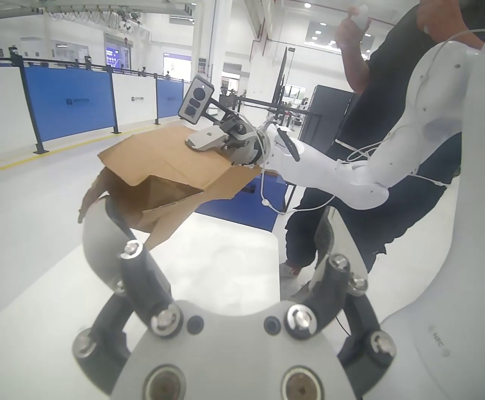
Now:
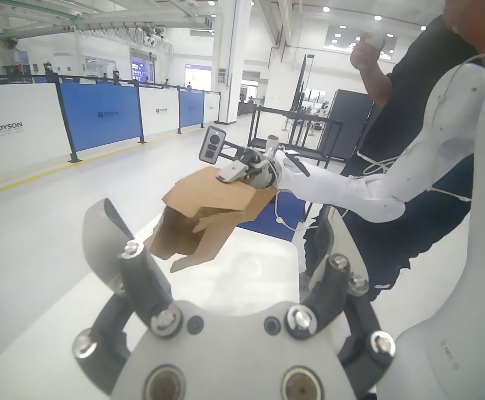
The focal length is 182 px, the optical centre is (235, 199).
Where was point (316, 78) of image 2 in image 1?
[297, 74]
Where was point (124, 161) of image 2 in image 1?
[96, 153]
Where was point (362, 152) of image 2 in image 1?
[342, 140]
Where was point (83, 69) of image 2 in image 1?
[52, 55]
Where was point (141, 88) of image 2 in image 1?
[114, 75]
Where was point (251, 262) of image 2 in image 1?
[231, 254]
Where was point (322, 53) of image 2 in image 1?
[303, 49]
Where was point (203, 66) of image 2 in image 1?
[182, 55]
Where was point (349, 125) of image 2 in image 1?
[327, 121]
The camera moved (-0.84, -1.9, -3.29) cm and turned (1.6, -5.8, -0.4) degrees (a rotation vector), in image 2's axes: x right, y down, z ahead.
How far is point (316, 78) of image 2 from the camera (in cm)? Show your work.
Match in image 1: (297, 74)
Lens distortion: too large to triangulate
Depth by eye ~ 576.3 cm
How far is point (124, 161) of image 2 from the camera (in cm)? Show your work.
Match in image 1: (96, 153)
Lens distortion: too large to triangulate
Depth by eye ~ 294.0 cm
